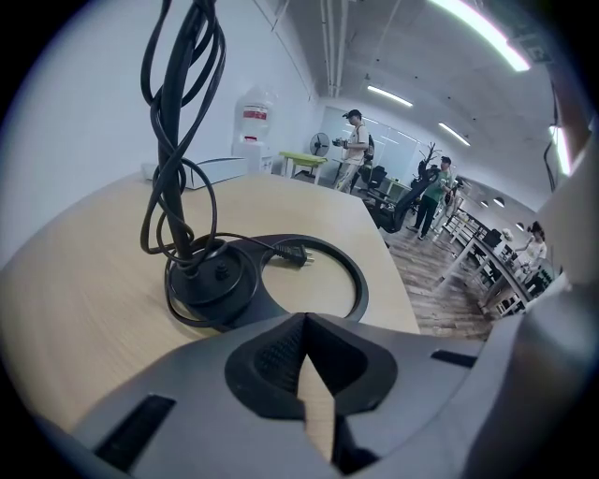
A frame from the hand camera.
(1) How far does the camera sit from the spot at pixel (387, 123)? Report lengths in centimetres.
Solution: 308.9 centimetres.
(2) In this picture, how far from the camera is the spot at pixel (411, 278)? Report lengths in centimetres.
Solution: 140.2 centimetres.
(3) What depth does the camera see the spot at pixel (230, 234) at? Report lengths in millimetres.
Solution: 162 millimetres.
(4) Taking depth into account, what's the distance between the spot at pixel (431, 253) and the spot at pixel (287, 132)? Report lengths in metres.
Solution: 3.337 metres.
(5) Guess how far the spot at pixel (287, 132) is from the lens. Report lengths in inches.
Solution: 81.1 inches.
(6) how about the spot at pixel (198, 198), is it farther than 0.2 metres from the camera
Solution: Yes.
